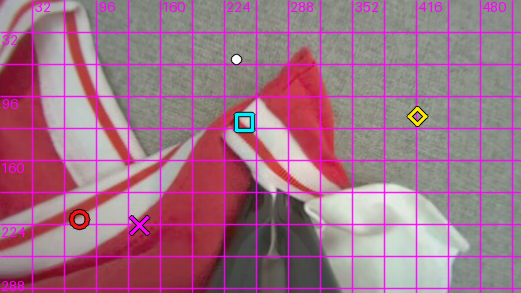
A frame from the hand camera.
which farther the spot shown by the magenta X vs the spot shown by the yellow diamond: the spot shown by the yellow diamond
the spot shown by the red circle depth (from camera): 84 millimetres
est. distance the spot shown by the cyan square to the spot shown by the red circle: 61 millimetres
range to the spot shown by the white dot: 101 millimetres
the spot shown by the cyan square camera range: 90 millimetres
